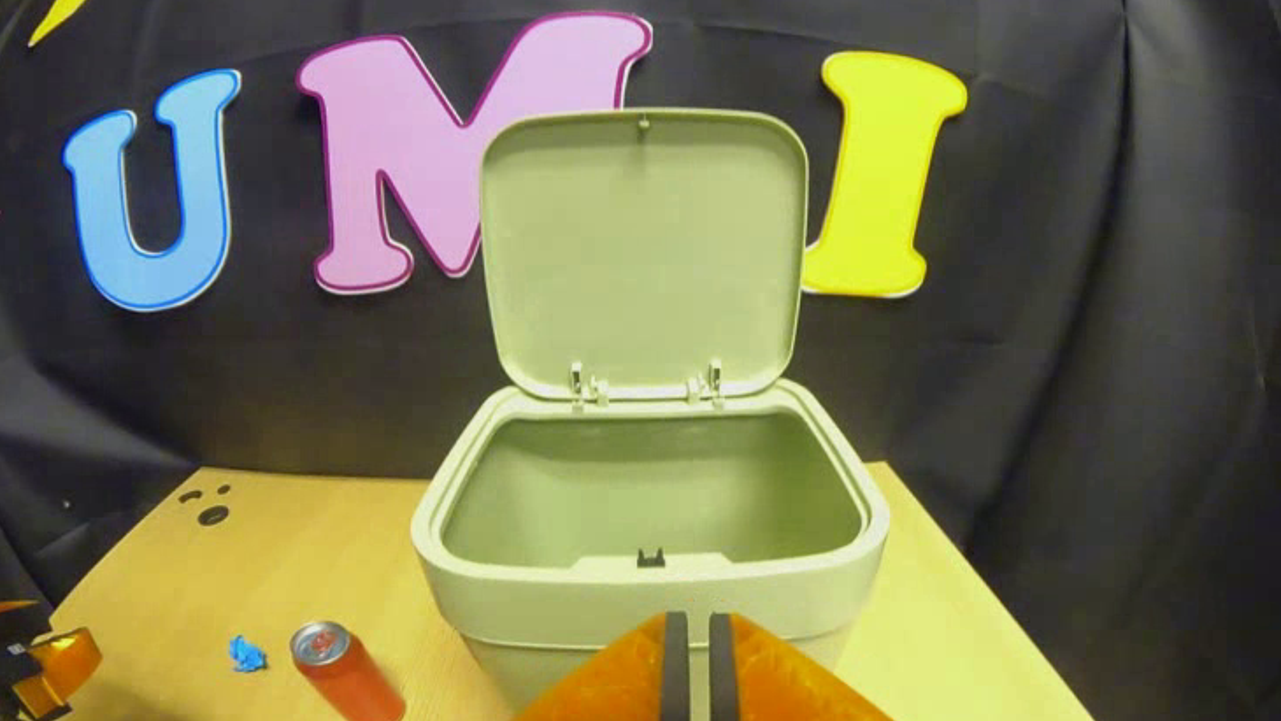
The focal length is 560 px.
Q: Trimming the picture from its left side, which would disappear sooner: the lid at (643, 199) or the can at (330, 655)?
A: The can
Q: If you crop this photo from the top edge downward, is the can at (330, 655) the last of the two to be cut away, compared with the lid at (643, 199)?
A: Yes
